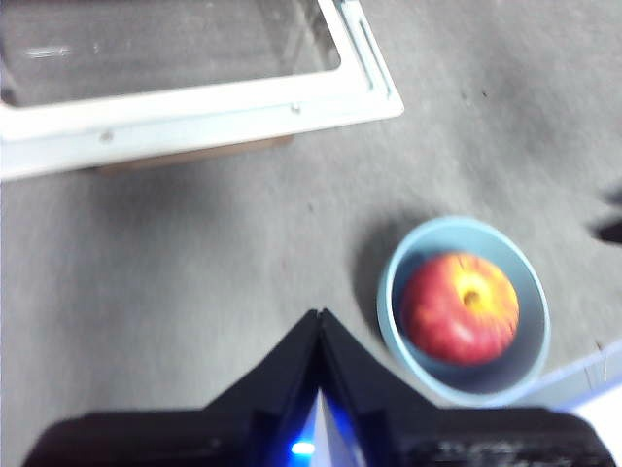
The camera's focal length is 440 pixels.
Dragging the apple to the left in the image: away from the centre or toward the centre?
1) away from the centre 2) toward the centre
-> 2
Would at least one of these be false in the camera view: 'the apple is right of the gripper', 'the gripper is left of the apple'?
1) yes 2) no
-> 2
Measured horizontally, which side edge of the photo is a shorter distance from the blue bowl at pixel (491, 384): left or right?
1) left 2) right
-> 2
